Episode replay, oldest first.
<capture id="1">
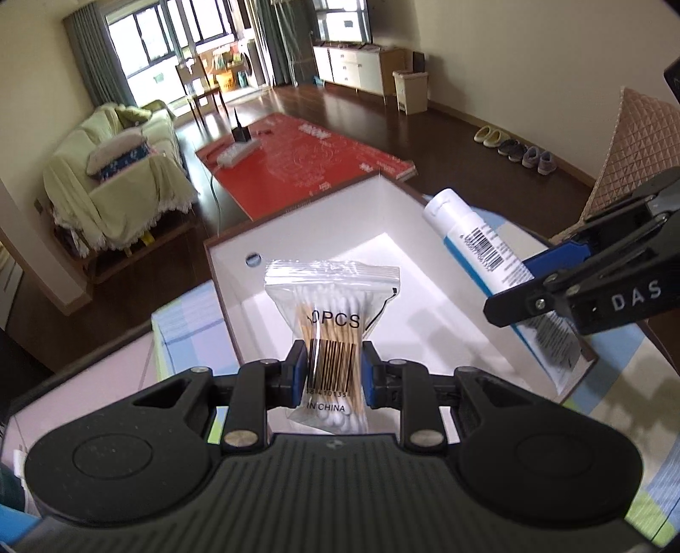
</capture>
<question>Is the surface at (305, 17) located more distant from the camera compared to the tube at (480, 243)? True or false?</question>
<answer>True.</answer>
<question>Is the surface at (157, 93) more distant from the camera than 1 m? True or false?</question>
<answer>True.</answer>
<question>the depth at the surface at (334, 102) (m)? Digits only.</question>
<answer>3.0</answer>
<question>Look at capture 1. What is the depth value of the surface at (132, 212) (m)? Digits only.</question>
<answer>1.5</answer>
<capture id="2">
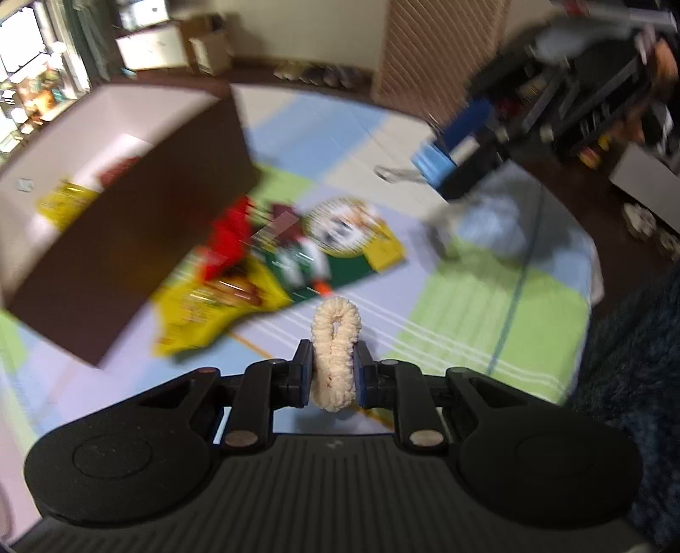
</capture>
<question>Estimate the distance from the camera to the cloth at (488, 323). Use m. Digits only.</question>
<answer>0.2</answer>
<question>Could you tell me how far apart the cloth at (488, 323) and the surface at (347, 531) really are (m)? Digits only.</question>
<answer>0.2</answer>
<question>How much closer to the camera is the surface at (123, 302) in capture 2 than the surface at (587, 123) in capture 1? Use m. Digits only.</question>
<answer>1.1</answer>
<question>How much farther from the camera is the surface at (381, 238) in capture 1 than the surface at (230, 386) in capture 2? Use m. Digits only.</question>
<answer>0.4</answer>
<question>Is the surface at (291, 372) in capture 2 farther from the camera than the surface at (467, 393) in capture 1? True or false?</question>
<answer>True.</answer>
